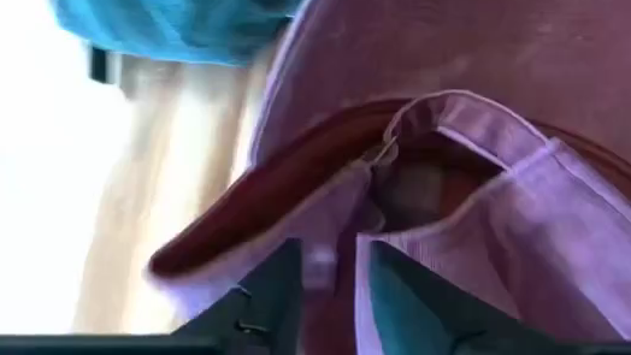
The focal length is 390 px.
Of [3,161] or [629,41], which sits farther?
[3,161]

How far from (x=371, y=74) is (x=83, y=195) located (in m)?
0.182

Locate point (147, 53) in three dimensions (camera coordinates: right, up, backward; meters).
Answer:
(-0.086, 0.064, -0.200)

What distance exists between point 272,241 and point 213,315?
0.217 ft

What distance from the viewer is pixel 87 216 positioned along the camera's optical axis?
8.92 inches

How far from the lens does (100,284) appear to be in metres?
0.214

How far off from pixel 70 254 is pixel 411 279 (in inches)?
8.68

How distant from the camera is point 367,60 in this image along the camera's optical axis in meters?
0.175

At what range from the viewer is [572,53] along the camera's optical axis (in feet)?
0.556

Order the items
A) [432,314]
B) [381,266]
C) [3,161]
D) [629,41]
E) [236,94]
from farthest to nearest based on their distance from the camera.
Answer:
[3,161], [236,94], [629,41], [381,266], [432,314]

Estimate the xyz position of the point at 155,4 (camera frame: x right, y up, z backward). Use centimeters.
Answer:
(-7.2, 7.8, -17.5)

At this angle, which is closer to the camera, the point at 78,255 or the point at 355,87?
the point at 355,87

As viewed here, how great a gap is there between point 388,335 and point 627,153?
0.136m

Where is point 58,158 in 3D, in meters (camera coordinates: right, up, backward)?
(-0.163, 0.012, -0.242)

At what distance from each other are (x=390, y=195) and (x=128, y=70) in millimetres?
180

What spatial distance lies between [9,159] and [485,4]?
0.298 metres

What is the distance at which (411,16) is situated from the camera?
0.595 ft

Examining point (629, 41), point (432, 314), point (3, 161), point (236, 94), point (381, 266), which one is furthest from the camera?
point (3, 161)

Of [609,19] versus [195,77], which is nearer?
[609,19]

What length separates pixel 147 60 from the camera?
0.238 meters

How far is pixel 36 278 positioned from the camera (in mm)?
227

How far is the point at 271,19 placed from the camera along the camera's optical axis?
0.676 feet

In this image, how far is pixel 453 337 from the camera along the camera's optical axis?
0.196ft
